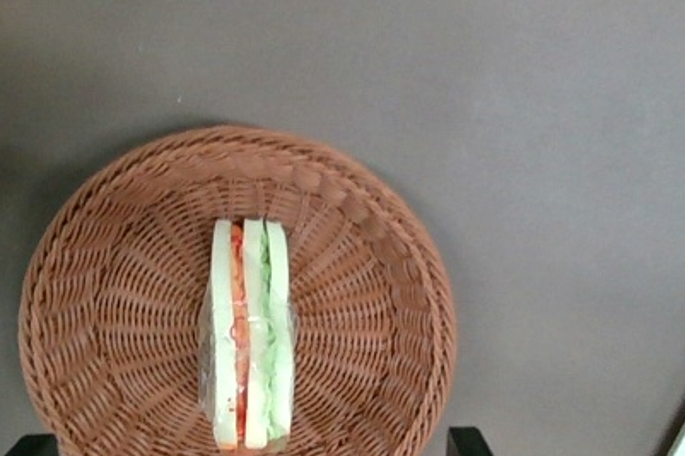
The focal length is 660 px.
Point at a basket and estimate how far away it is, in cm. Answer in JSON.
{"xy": [125, 257], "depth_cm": 47.4}
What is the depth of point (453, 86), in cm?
47.6
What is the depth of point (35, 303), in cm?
43.5
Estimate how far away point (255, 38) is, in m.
0.464
